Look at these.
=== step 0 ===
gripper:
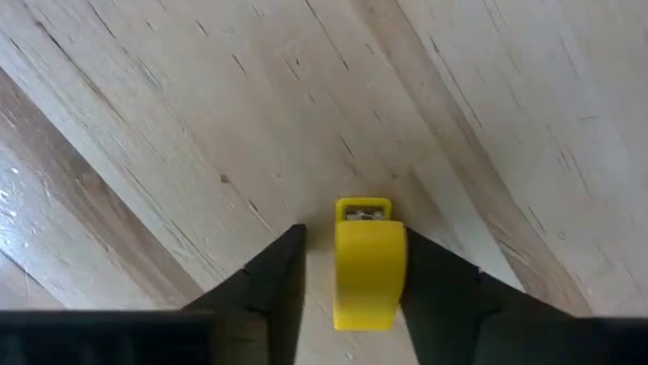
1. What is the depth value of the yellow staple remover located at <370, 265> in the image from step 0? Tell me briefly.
Maybe 8.6 centimeters.
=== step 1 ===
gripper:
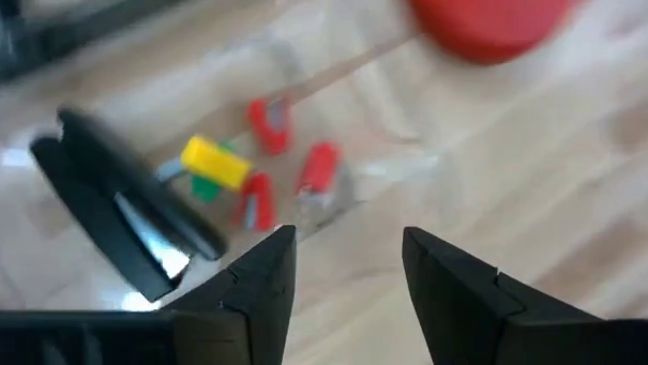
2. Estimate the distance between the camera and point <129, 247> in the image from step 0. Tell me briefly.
10.3 centimeters or so.
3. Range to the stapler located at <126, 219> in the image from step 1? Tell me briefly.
About 19.8 centimeters.
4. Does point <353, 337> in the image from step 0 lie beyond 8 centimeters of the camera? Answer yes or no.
yes
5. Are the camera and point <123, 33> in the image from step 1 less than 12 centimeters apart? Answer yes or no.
no
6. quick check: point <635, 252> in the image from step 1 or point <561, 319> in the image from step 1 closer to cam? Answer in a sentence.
It looks like point <561, 319> in the image from step 1 is nearer.
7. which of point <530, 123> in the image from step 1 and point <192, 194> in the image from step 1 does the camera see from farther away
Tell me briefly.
point <530, 123> in the image from step 1
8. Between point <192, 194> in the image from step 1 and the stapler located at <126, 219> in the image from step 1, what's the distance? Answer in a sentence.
It comes to 4.4 centimeters.
